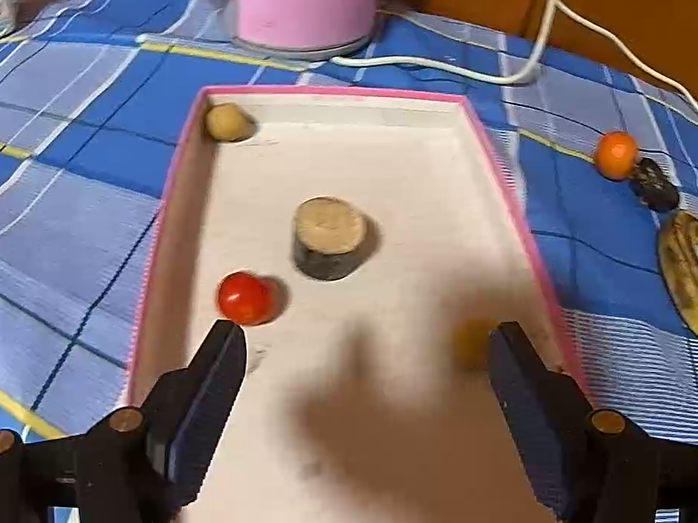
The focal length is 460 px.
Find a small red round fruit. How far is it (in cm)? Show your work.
Pixel: (245, 297)
Endpoints: (216, 298), (273, 298)
Span in pixels = 273 - 216 = 57 px
Actual span ≈ 2.6 cm
Depth = focal length × actual span / span in pixels = 460 × 2.6 / 57 = 21.0 cm
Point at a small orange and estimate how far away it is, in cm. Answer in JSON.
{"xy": [617, 151], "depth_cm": 32.6}
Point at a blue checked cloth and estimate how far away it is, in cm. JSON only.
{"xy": [19, 208], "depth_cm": 24.2}
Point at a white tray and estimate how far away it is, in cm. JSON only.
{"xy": [366, 487], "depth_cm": 16.5}
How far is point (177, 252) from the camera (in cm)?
22.8
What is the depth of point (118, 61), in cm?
36.9
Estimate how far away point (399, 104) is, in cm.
32.2
